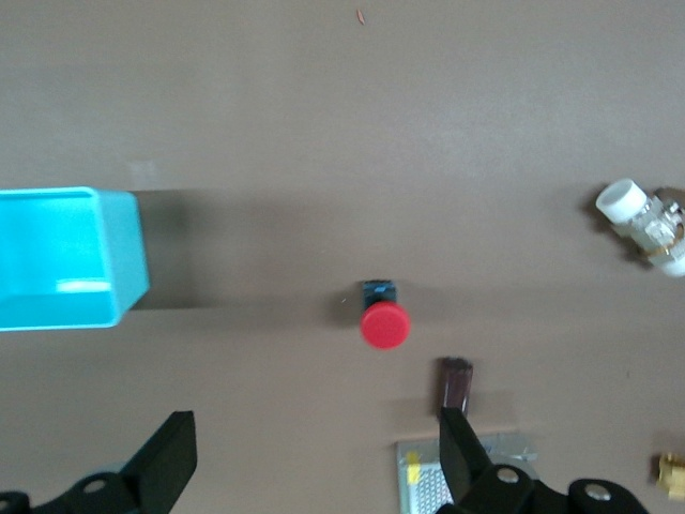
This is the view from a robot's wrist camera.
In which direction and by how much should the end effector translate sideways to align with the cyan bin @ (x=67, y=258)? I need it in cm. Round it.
25 cm left
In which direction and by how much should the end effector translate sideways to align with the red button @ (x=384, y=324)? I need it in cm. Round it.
4 cm right
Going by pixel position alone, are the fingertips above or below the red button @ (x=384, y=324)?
Below
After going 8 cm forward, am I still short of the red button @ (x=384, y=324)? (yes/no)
Yes
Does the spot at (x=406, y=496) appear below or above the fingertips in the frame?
Below
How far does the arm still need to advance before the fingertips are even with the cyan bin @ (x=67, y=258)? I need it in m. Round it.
Approx. 0.22 m
